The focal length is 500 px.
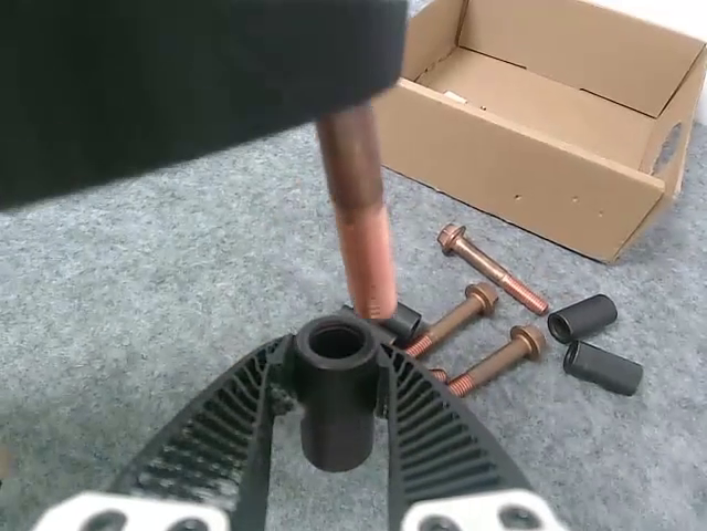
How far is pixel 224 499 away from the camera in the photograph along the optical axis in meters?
0.08

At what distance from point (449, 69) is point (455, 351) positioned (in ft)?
0.88

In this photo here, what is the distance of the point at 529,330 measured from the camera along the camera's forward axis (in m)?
0.26

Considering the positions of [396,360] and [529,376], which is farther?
[529,376]

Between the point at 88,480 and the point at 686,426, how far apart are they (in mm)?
288

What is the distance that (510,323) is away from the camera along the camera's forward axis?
0.929ft

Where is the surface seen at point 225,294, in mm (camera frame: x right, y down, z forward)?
(-77, 16, 279)

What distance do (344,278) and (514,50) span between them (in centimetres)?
27.5

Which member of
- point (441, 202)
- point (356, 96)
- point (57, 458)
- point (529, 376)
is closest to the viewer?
point (356, 96)

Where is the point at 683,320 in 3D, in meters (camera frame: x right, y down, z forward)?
(0.189, 0.032, 0.295)

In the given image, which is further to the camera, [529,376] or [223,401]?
[529,376]

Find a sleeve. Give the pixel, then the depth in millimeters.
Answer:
(334,415), 122 millimeters

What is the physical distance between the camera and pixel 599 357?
0.844 feet

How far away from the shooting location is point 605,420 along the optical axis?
0.834 ft

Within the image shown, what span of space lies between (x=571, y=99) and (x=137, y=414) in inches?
15.49

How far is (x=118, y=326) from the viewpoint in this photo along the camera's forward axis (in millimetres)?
262

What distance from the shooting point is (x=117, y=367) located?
0.25 metres

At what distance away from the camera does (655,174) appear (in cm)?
32.2
